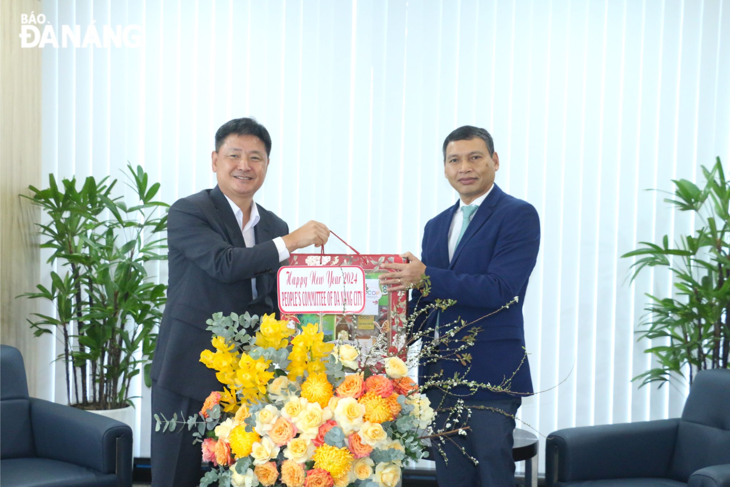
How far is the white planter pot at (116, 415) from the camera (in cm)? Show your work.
Opposite edges: (90, 410), (134, 429)
True span ≈ 26.0 cm
Span in pixels = √((134 − 90)² + (429 − 410)²) = 48 px
Focal length ≈ 620 px
Distance = focal length × true span / span in pixels = 620 × 26.0 / 48 = 335.8 cm
